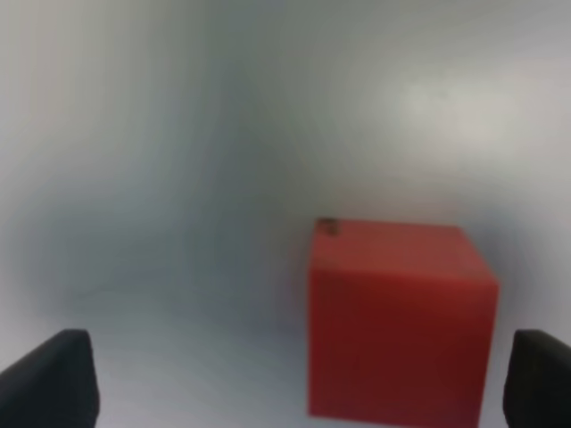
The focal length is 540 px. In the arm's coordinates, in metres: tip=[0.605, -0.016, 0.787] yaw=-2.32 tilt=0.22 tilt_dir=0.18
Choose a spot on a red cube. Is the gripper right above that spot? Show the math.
Red cube: pixel (397, 325)
Where the gripper would land: (305, 349)
Offset right in the picture ≈ 0.020 m
Offset up in the picture ≈ 0.008 m
Picture right, in the arm's axes = (cos(yaw), sin(yaw)) = (cos(-2.32), sin(-2.32)) = (-0.681, -0.732)
Picture up, in the arm's axes = (-sin(yaw), cos(yaw)) = (0.732, -0.681)
Move = offset right · picture right + offset up · picture up = 0.020 · (-0.681, -0.732) + 0.008 · (0.732, -0.681) = (-0.008, -0.020) m
New position = tip + move = (0.605, -0.016) + (-0.008, -0.020) = (0.597, -0.036) m
Distance to move = √((-0.008)² + (-0.020)²) = 0.022 m
Lined up (within 0.02 m)? 0.022 ≥ 0.02, so no
